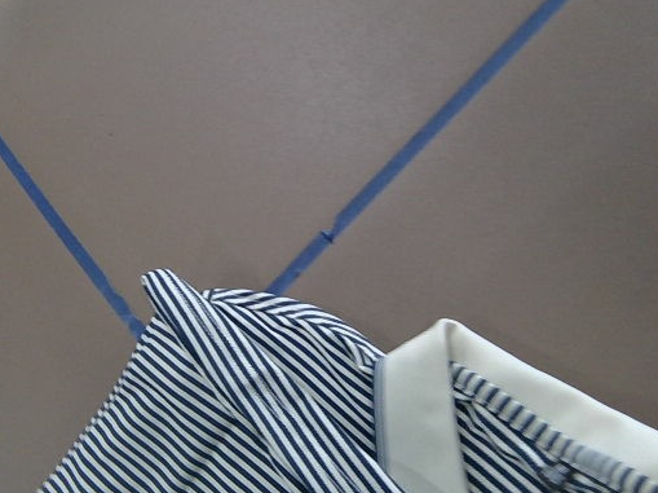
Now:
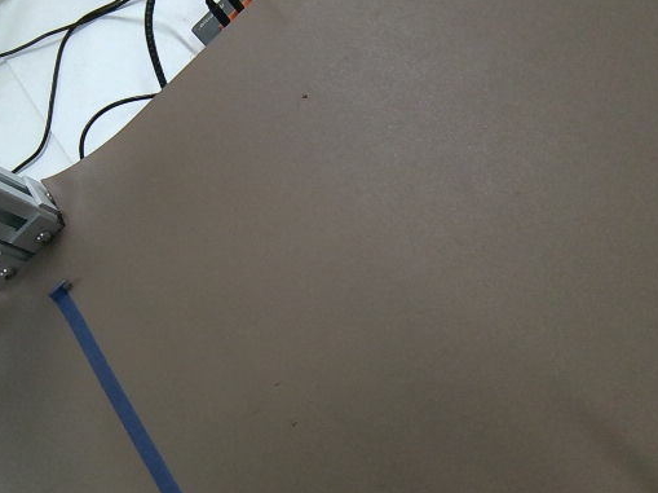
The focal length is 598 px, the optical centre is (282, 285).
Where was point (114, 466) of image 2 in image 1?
[2, 193]
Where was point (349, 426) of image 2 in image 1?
[147, 128]
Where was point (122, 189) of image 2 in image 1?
[9, 26]
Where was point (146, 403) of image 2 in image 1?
[23, 150]
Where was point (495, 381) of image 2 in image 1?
[229, 80]
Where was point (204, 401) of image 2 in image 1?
[60, 139]
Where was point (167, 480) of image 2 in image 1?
[36, 191]
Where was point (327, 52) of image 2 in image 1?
out of view
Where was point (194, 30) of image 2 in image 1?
out of view
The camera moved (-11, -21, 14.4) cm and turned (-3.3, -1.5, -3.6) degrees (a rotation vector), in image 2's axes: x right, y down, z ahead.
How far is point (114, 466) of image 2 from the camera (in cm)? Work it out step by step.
In image 1: (2, 193)
Lens distortion: small
Without the rotation = (2, 193) rotated by (3.3, 1.5, 3.6) degrees = (25, 142)
Shift in y = 142 − 466 = -324 px
Pixels from centre = 142 − 285 = -143 px
Depth = (focal length × move down − pixels from centre × move ahead) ÷ shift = (598 × (-21) − (-143) × 14.4) ÷ (-324) = (-12558 − (-2059.2)) ÷ (-324) = -10498.8 ÷ (-324) = 32.4 cm
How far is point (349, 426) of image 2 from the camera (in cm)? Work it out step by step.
In image 1: (147, 128)
Lens distortion: small
Without the rotation = (147, 128) rotated by (3.3, 1.5, 3.6) degrees = (172, 84)
Shift in y = 84 − 426 = -342 px
Pixels from centre = 84 − 285 = -201 px
Depth = (focal length × move down − pixels from centre × move ahead) ÷ shift = (598 × (-21) − (-201) × 14.4) ÷ (-342) = (-12558 − (-2894.4)) ÷ (-342) = -9663.6 ÷ (-342) = 28.3 cm
